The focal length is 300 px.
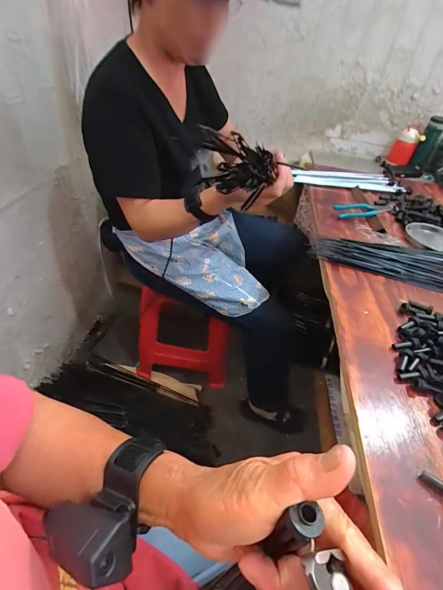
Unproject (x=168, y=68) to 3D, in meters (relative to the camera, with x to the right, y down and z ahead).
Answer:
(-0.111, -0.474, 0.636)

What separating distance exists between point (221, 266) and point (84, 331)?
0.74 meters

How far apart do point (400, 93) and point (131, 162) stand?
96.9 centimetres

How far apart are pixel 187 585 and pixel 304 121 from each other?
140.7cm

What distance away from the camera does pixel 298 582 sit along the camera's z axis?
16.6cm

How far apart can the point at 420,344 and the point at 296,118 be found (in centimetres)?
109.7

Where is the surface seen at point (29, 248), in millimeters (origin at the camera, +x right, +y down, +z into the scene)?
(-563, -136, 893)

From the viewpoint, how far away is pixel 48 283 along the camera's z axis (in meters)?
1.02

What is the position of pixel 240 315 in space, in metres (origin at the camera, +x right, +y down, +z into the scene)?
(0.051, 0.056, 0.833)

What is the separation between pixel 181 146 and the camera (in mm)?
918

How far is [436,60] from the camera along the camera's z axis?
0.98 meters

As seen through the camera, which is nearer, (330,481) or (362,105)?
(330,481)

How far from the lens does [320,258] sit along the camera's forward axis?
2.070 ft

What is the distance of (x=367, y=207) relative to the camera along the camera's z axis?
0.79m

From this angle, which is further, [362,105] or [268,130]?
[268,130]

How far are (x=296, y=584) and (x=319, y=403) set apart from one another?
1111mm

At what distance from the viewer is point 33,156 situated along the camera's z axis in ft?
2.82

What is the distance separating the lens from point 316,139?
4.035ft

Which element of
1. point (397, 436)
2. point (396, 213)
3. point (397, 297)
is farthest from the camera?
point (396, 213)

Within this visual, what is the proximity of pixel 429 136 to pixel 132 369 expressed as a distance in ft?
4.53

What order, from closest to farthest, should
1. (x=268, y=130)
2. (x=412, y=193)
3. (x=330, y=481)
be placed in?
(x=330, y=481), (x=412, y=193), (x=268, y=130)

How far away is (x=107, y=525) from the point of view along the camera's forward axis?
19.2cm

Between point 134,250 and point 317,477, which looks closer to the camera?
point 317,477
